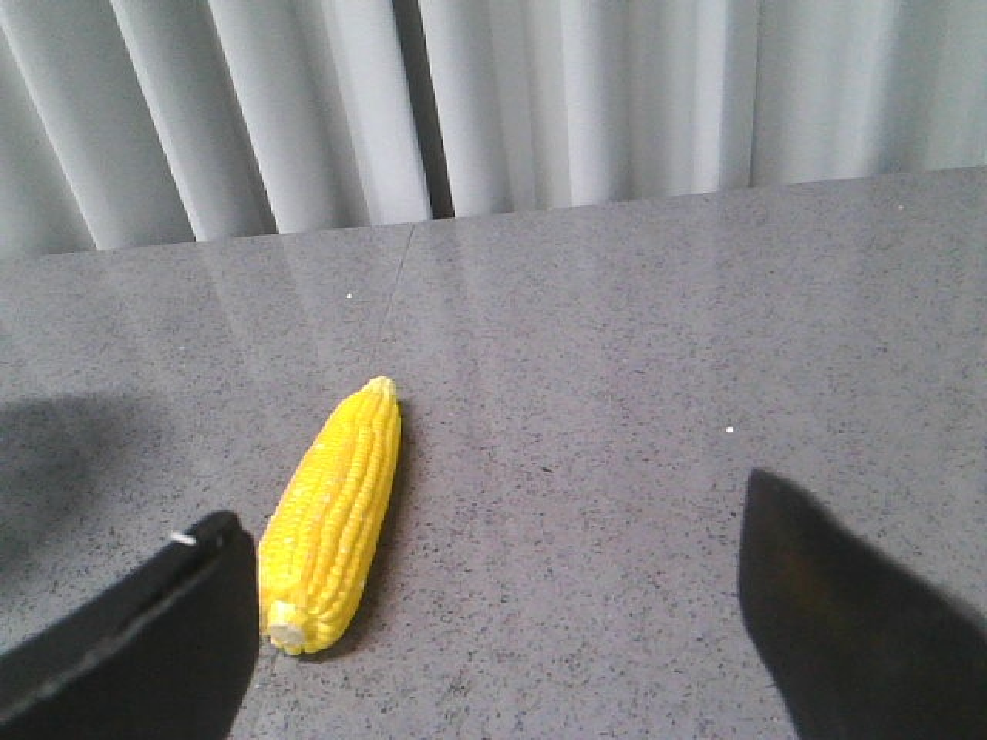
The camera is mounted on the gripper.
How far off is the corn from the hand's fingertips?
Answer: 247 mm.
